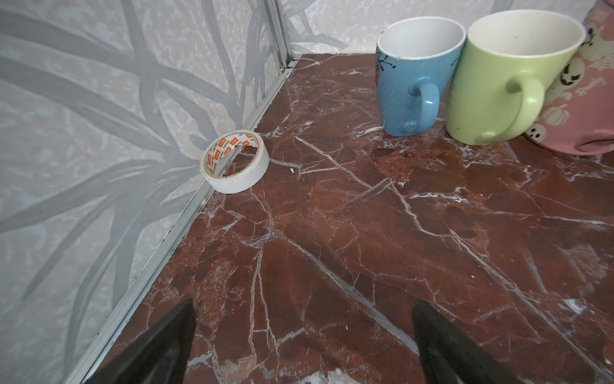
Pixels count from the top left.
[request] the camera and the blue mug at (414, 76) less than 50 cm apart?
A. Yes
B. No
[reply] A
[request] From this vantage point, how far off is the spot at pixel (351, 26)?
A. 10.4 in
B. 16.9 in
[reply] B
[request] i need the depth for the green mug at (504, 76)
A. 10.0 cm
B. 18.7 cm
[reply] B
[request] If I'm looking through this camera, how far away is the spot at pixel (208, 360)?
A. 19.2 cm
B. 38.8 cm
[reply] A
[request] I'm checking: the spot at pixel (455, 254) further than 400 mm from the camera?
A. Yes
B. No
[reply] B
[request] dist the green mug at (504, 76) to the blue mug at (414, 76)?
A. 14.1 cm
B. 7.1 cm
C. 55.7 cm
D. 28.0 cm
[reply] B
